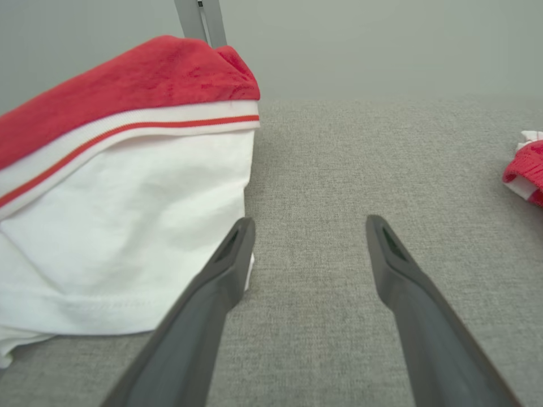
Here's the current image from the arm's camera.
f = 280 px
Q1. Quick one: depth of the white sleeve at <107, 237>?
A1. 5.2 in or so.

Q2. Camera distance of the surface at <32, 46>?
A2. The camera is 22.3 in from the surface at <32, 46>.

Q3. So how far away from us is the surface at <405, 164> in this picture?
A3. I'd estimate 8.0 in.

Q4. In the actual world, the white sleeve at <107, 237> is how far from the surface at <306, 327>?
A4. Roughly 4.0 in.

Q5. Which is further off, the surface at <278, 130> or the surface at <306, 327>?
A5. The surface at <278, 130> is deeper.

